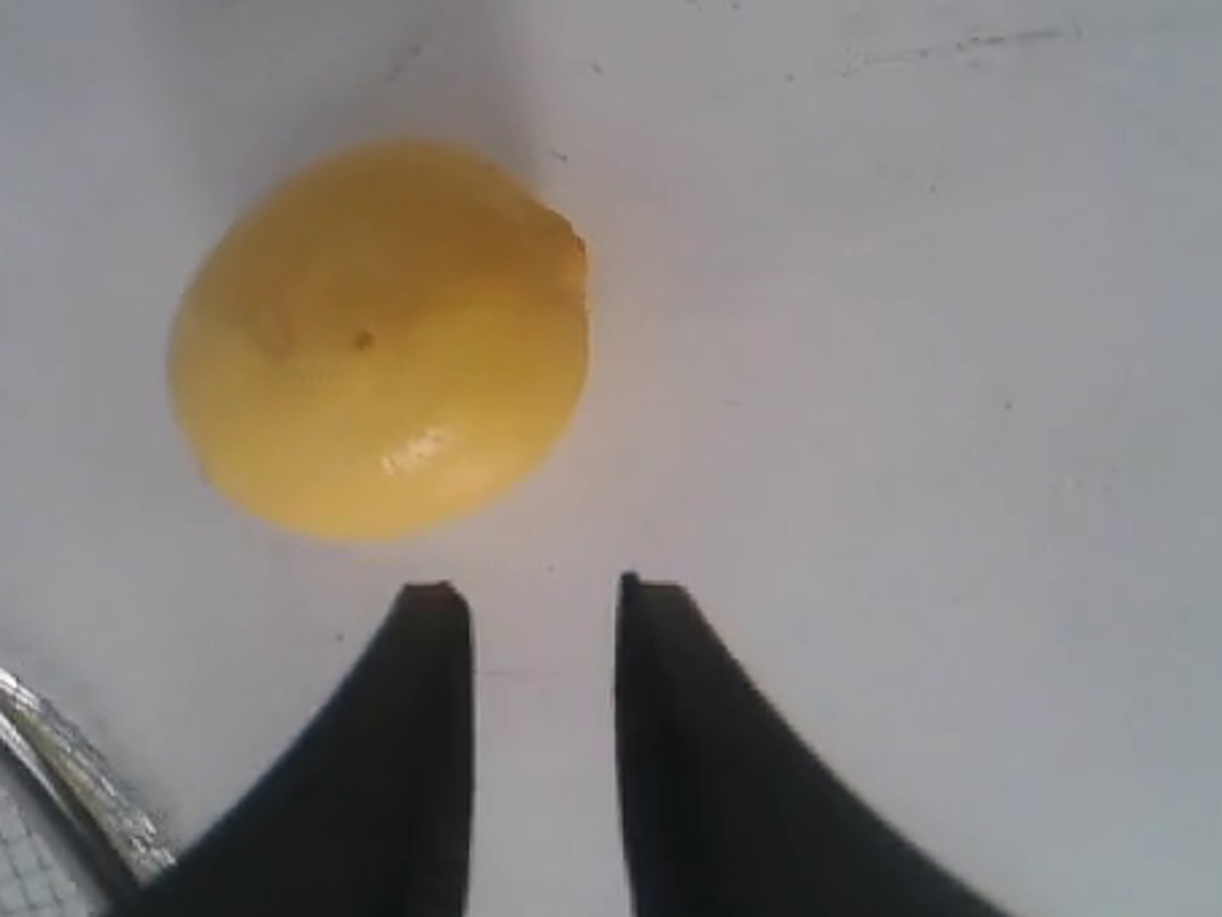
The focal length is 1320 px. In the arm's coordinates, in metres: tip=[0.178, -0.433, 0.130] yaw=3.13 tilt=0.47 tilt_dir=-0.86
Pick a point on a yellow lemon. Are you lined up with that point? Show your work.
Yellow lemon: at (379, 335)
Spot straight below the gripper: (736, 516)
Error right in the image ≈ -0.033 m
Error up in the image ≈ 0.031 m
Image right, in the arm's axes = (cos(yaw), sin(yaw)) = (cos(3.13), sin(3.13)) = (-1.000, 0.012)
Image up, in the arm's axes = (-sin(yaw), cos(yaw)) = (-0.012, -1.000)
Move = error right · image right + error up · image up = -0.033 · (-1.000, 0.012) + 0.031 · (-0.012, -1.000) = (0.033, -0.031) m
Target = tip + move = (0.178, -0.433) + (0.033, -0.031) = (0.211, -0.464) m
Distance to move = √(0.033² + (-0.031)²) = 0.045 m
Lined up (within 0.02 m)? 0.045 ≥ 0.02, so no
